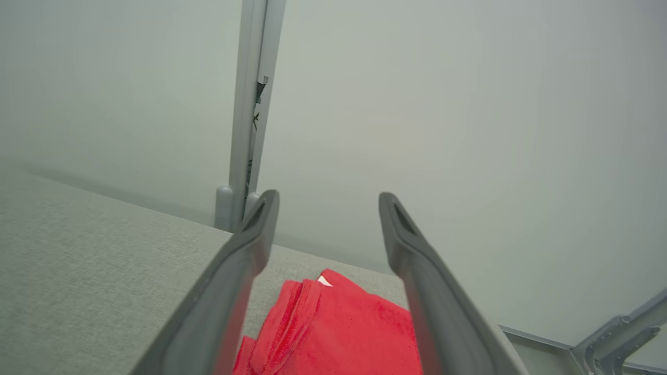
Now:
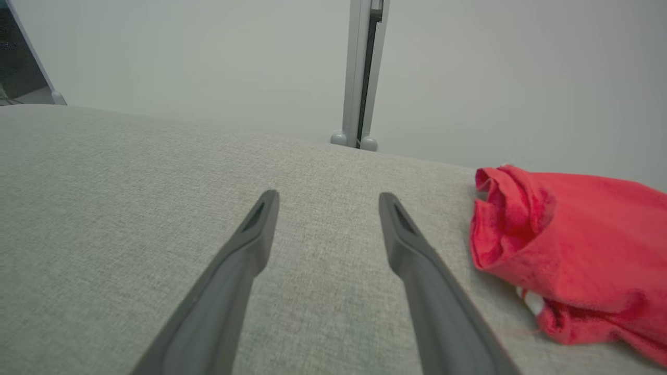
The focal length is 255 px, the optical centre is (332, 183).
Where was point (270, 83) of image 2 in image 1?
[151, 126]
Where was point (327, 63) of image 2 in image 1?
[212, 119]
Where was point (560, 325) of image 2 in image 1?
out of view
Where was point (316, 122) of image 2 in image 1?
[202, 171]
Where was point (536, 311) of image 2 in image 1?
out of view
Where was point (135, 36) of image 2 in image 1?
out of view
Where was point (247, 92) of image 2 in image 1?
[126, 131]
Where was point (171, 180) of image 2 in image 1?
out of view
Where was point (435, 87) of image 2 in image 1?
[315, 158]
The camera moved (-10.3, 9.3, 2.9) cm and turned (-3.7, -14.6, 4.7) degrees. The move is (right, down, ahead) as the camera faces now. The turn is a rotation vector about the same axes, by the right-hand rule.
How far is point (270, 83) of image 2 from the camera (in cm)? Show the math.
Match in image 1: (151, 126)
Lens distortion: small
Without the rotation = (151, 126) rotated by (3.7, 14.6, -4.7) degrees = (230, 128)
Disparity in y = 128 - 83 = 45 px
Pixels from centre = 128 - 183 = -55 px
Depth = (focal length · move down - pixels from centre · move ahead) / disparity = (255 · 9.3 - (-55) · 2.9) / 45 = (2371.5 - (-159.5)) / 45 = 2531 / 45 = 56.2 cm
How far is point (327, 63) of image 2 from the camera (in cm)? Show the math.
Match in image 1: (212, 119)
Lens distortion: small
Without the rotation = (212, 119) rotated by (3.7, 14.6, -4.7) degrees = (278, 114)
Disparity in y = 114 - 63 = 51 px
Pixels from centre = 114 - 183 = -69 px
Depth = (focal length · move down - pixels from centre · move ahead) / disparity = (255 · 9.3 - (-69) · 2.9) / 51 = (2371.5 - (-200.1)) / 51 = 2571.6 / 51 = 50.4 cm
